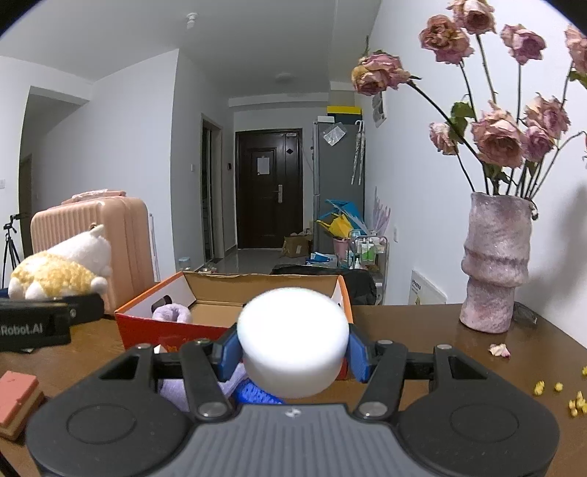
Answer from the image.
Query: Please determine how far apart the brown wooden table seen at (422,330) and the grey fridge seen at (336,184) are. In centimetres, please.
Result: Best guess: 263.5 cm.
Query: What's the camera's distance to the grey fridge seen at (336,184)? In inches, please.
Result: Roughly 112.4 in from the viewpoint.
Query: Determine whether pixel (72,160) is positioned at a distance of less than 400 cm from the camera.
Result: Yep
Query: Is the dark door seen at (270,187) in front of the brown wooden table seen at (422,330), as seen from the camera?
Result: Nope
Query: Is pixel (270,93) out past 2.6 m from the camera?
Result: Yep
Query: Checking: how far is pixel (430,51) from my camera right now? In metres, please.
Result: Close to 0.845 m.
